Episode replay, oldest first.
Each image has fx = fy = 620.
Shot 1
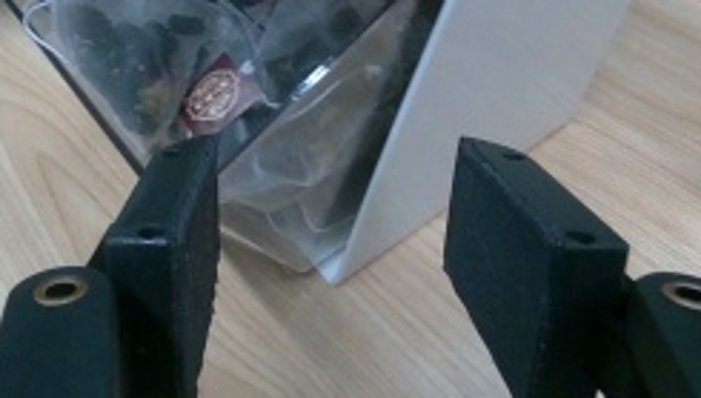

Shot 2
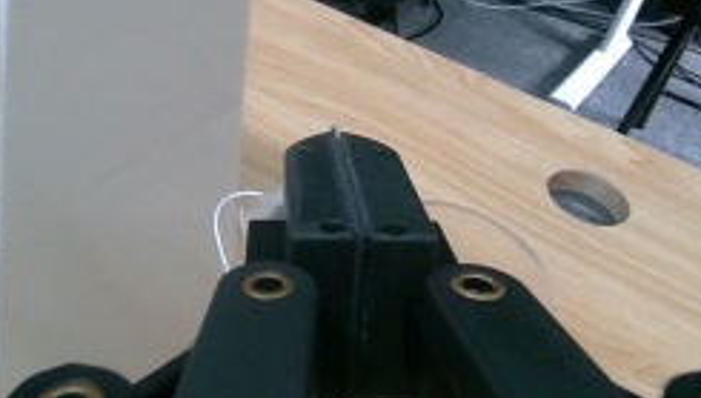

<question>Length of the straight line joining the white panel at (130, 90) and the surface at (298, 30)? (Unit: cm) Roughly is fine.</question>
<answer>about 36 centimeters</answer>
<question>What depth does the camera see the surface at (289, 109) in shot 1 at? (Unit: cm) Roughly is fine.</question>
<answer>about 15 centimeters</answer>
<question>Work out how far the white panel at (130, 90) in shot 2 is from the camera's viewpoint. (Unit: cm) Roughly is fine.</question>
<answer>about 17 centimeters</answer>
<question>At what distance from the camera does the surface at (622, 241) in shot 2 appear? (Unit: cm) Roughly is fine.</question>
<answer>about 38 centimeters</answer>
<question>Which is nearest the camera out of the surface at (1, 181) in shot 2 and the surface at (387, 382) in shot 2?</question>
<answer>the surface at (387, 382) in shot 2</answer>
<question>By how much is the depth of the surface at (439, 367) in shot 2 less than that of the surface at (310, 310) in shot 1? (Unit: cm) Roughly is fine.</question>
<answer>13 centimeters</answer>
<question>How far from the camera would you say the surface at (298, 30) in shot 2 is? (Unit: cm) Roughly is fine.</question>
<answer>about 51 centimeters</answer>
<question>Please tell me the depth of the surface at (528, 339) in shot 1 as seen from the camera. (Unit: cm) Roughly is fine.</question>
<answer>about 8 centimeters</answer>
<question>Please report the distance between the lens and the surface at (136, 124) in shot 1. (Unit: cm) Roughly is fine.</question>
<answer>about 15 centimeters</answer>
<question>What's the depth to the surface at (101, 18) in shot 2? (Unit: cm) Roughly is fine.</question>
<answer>about 14 centimeters</answer>
